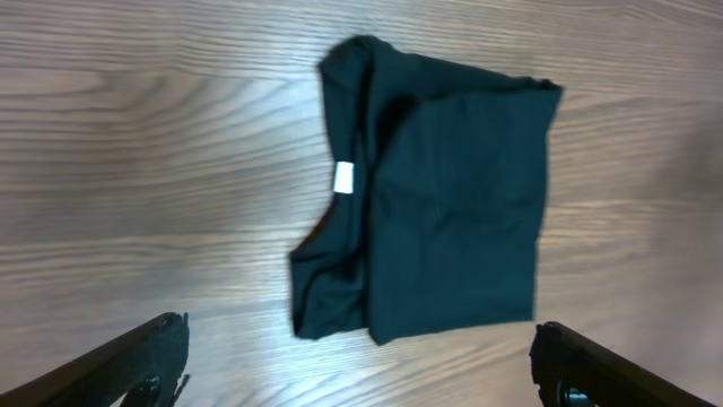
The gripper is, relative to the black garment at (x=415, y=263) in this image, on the left.
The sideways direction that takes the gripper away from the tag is right.
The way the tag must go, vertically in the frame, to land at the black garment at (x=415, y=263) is down.
